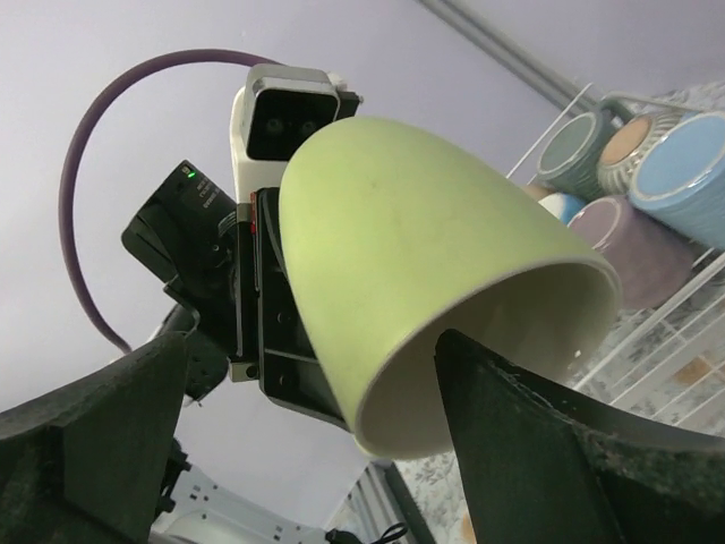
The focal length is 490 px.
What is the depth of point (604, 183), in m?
0.539
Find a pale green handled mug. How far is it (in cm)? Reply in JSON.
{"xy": [427, 252], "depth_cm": 11.1}
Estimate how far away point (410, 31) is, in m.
0.795
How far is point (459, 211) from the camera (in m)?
0.117
